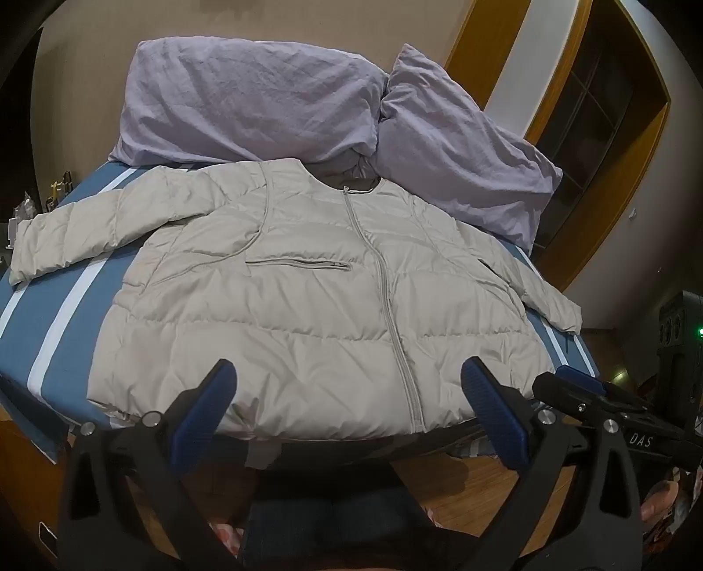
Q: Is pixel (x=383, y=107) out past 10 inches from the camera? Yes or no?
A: Yes.
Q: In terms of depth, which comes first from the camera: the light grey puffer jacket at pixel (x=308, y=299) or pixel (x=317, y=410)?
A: Pixel (x=317, y=410).
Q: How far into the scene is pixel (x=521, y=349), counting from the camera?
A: 11.1 inches.
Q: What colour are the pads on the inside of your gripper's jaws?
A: The pads on the gripper's jaws are dark blue.
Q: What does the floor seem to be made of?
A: The floor seems to be made of wood.
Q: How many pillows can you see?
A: Two pillows
